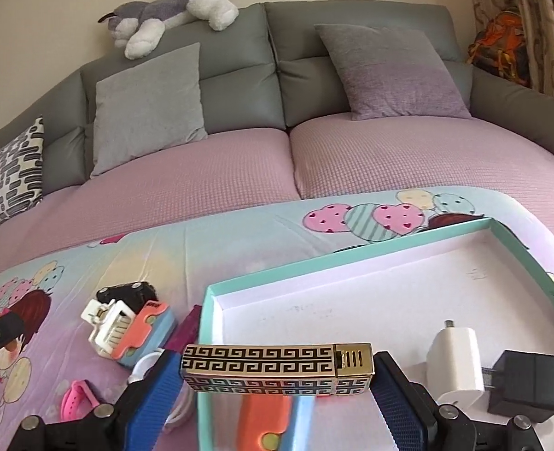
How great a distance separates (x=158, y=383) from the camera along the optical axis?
7.8 cm

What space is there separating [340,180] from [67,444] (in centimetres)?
46.6

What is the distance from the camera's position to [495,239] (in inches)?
8.92

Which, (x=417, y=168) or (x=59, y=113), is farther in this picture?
(x=59, y=113)

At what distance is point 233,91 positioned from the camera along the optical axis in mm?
852

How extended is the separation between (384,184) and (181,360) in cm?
41.1

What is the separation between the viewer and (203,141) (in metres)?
0.757

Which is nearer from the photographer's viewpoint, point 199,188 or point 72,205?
point 199,188

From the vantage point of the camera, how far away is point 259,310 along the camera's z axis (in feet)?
0.753

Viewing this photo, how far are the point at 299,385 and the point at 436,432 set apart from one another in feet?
0.185

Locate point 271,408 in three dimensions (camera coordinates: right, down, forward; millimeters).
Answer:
(-3, 97, 129)

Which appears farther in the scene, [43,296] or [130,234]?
[130,234]

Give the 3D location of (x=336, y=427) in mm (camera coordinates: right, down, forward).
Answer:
(38, 121, 138)

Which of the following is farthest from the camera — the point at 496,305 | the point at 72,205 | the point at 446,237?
the point at 72,205

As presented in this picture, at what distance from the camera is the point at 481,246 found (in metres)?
0.237

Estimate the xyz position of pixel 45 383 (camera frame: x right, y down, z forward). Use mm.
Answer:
(-245, 150, 187)

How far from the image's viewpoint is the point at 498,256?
0.220 m

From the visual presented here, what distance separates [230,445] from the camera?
13.8cm

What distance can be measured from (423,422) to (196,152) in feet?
2.298

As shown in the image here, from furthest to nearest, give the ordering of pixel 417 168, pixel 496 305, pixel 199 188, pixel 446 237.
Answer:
pixel 199 188 > pixel 417 168 > pixel 446 237 > pixel 496 305

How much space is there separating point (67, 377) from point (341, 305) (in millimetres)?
273

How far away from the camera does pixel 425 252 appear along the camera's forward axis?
0.239 metres

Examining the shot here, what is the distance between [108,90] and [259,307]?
3.134 ft
